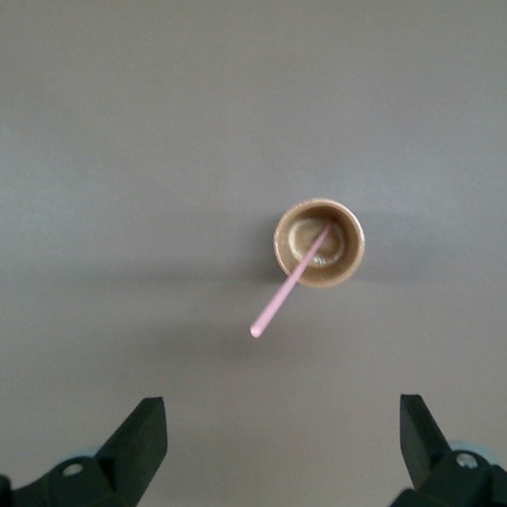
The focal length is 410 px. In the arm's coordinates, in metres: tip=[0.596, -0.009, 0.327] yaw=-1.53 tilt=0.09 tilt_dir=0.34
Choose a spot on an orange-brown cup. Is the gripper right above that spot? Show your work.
Orange-brown cup: pixel (336, 259)
Going straight down, the gripper lands at: (305, 295)
Offset right in the image: about 0.035 m
Offset up in the image: about 0.046 m
Image right, in the arm's axes = (cos(yaw), sin(yaw)) = (cos(-1.53), sin(-1.53)) = (0.041, -0.999)
Image up, in the arm's axes = (-sin(yaw), cos(yaw)) = (0.999, 0.041)
Move = offset right * image right + offset up * image up = 0.035 * (0.041, -0.999) + 0.046 * (0.999, 0.041) = (0.047, -0.033) m
New position = tip + move = (0.596, -0.009) + (0.047, -0.033) = (0.643, -0.042) m
Distance to move = sqrt(0.047^2 + (-0.033)^2) = 0.057 m
Lined up (within 0.02 m)? 0.057 >= 0.02, so no
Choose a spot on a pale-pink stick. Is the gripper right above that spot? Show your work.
Pale-pink stick: pixel (276, 303)
Going straight down, the gripper lands at: (305, 295)
Offset right in the image: about -0.018 m
Offset up in the image: about 0.017 m
Image right, in the arm's axes = (cos(yaw), sin(yaw)) = (cos(-1.53), sin(-1.53)) = (0.041, -0.999)
Image up, in the arm's axes = (-sin(yaw), cos(yaw)) = (0.999, 0.041)
Move = offset right * image right + offset up * image up = -0.018 * (0.041, -0.999) + 0.017 * (0.999, 0.041) = (0.016, 0.019) m
New position = tip + move = (0.596, -0.009) + (0.016, 0.019) = (0.612, 0.010) m
Distance to move = sqrt(0.016^2 + 0.019^2) = 0.025 m
Lined up (within 0.02 m)? 0.025 >= 0.02, so no
